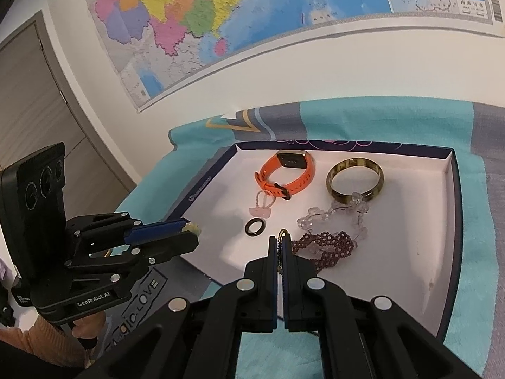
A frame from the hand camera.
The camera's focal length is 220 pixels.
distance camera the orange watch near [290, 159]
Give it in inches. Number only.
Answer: 10.4
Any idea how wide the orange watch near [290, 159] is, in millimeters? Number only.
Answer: 64
